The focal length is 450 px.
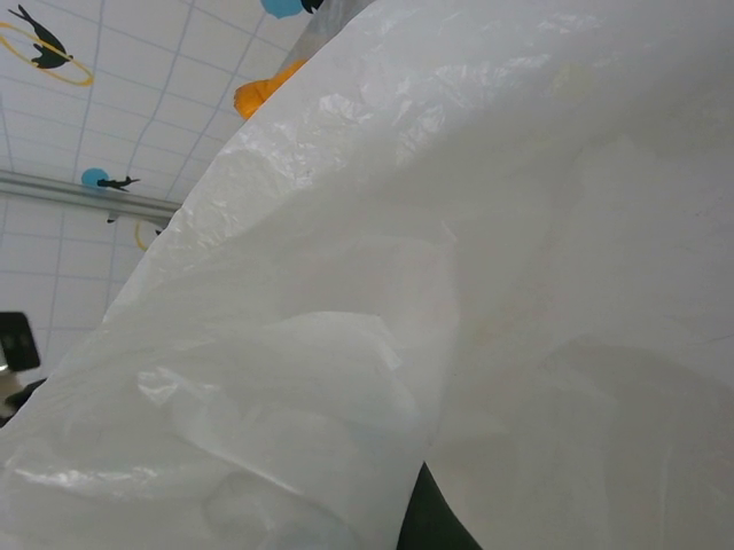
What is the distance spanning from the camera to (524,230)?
222mm

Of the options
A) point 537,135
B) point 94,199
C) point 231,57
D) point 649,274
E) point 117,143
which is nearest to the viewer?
point 649,274

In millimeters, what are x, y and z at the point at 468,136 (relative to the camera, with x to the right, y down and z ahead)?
(44, -63, 204)

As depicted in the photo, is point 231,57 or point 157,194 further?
point 157,194

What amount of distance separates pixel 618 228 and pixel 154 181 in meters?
0.810

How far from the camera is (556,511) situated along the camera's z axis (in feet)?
0.636

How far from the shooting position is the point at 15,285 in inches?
28.90

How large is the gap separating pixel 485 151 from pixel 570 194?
0.149ft

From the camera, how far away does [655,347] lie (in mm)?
181

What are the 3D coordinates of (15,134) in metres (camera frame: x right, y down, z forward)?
(-0.531, -0.211, 0.662)

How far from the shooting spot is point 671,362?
0.176 m

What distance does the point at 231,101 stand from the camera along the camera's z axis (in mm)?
631

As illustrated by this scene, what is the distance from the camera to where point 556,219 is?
0.707 ft

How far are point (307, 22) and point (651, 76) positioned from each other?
434mm

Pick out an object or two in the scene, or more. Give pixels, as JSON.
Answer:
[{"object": "film", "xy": [401, 287]}]

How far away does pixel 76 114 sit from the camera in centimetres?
63.0

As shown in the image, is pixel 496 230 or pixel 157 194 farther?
pixel 157 194

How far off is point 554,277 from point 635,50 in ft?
0.332
